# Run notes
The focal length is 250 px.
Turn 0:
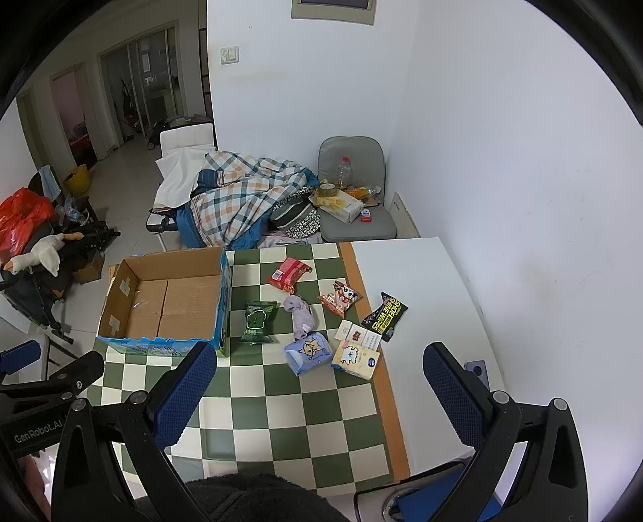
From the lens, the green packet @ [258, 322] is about 21.2 inches away.
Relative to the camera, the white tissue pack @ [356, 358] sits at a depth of 19.7 inches.
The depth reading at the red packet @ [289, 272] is 25.4 inches.
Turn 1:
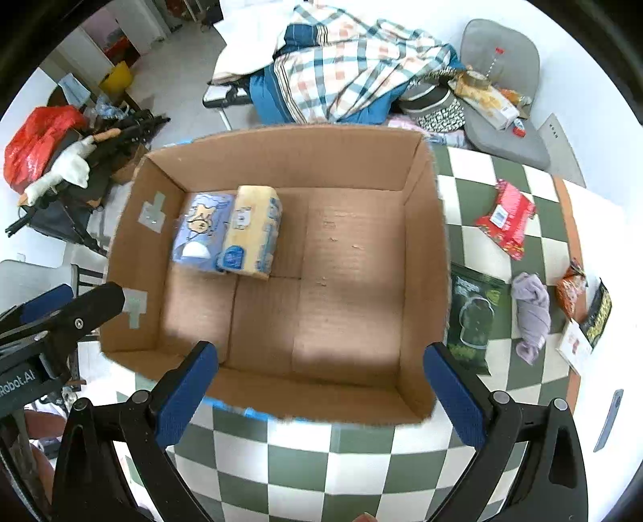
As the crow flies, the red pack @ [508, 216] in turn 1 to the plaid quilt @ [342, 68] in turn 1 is 26.0 inches.
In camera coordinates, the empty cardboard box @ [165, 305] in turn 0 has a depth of 22.7 inches.
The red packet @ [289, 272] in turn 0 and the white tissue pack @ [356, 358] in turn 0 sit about 11.0 inches from each other.
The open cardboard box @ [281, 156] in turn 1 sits 9.7 inches from the camera.
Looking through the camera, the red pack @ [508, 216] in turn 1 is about 9.7 inches away.
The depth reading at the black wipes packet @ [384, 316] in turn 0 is 23.4 inches.
